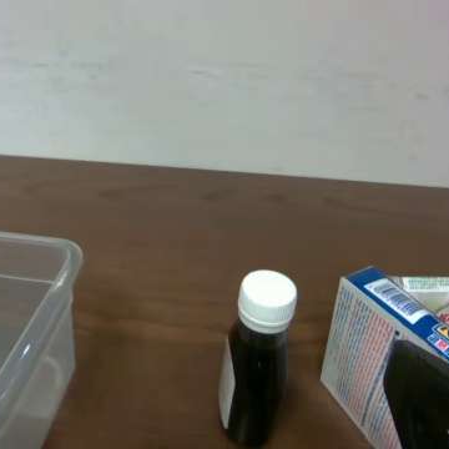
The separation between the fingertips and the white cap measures 11.7 cm.
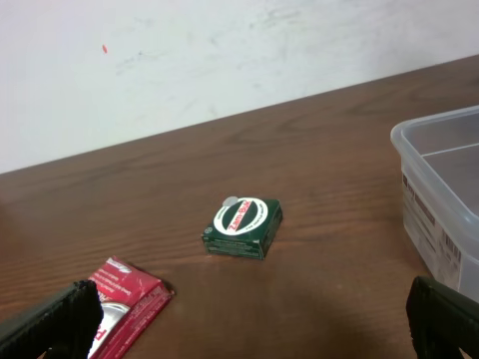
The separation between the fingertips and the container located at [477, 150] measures 27.0 cm.
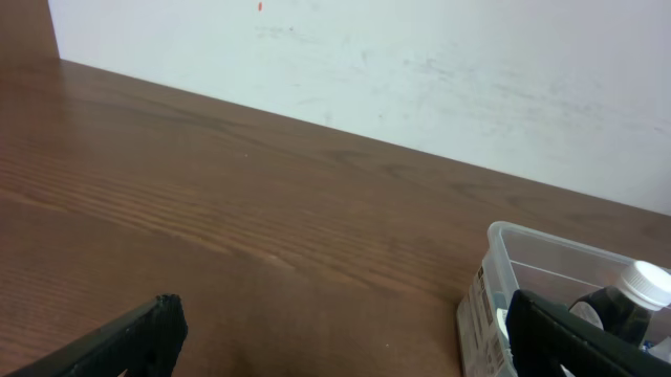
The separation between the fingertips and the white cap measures 25.8 cm.
